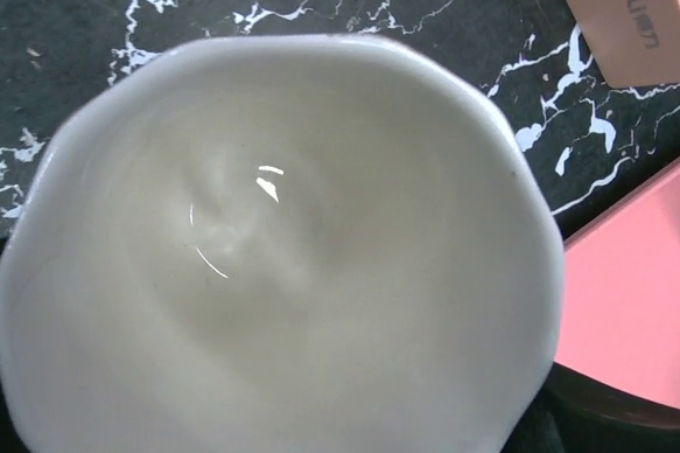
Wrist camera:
> Identify which of the pink tray at [679, 313] and the peach organizer at [658, 43] is farther from the gripper's fingertips.
pink tray
> Considering the location of the white cup at [274, 382], what displacement along the camera's left/right, up/down and forward/back would the peach organizer at [658, 43] need to reach it? Use m. Use signs: + is right and down and forward.
-0.120, 0.093, -0.071
